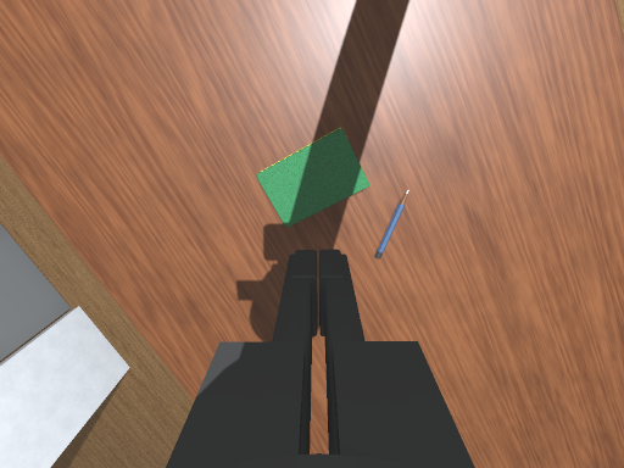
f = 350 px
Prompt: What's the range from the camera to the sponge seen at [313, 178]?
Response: around 391 mm

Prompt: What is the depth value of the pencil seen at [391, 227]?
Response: around 425 mm

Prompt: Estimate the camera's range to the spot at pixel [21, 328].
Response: around 1388 mm

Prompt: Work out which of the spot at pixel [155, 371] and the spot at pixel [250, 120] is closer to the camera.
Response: the spot at pixel [250, 120]

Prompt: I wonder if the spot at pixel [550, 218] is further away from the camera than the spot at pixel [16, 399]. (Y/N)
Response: N

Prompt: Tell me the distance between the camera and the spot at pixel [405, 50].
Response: around 366 mm

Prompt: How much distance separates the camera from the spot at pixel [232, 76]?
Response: around 385 mm

